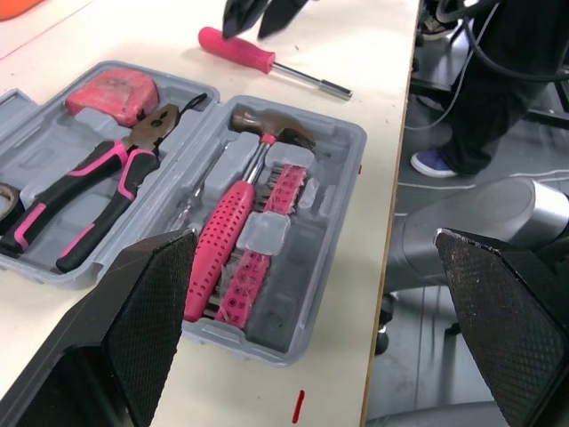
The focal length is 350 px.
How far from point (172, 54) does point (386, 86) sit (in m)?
0.227

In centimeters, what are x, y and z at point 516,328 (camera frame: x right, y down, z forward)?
(4.6, 2.3, 6.9)

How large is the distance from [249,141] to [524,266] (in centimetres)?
22.6

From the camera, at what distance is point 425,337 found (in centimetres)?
96.3

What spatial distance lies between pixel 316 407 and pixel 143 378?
5.50 inches

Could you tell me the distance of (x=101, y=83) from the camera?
29.3cm

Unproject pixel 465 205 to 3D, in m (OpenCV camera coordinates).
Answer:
(0.205, -0.009, 0.398)

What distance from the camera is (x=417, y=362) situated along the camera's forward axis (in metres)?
0.918

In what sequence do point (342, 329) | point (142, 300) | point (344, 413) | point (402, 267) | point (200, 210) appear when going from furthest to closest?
point (402, 267) > point (200, 210) > point (342, 329) > point (344, 413) > point (142, 300)

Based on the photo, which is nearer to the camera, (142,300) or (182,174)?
(142,300)

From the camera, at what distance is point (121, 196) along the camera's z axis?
229 mm

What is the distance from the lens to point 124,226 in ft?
0.700

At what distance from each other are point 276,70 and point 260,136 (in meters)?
0.119

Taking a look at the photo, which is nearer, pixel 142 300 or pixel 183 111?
pixel 142 300

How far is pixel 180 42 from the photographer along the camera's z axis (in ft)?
1.252

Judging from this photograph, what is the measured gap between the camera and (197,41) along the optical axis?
386mm

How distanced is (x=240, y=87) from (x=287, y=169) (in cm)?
13.1

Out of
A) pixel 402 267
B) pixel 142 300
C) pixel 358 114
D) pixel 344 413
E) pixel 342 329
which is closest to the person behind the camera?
pixel 142 300

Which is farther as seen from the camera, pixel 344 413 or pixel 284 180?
pixel 284 180

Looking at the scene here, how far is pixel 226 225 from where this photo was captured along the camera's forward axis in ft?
0.729

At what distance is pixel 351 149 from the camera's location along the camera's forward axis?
0.920 feet

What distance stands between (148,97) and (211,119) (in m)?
0.061

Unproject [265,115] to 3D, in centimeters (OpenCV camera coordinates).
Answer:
(-1.7, -8.1, 29.0)
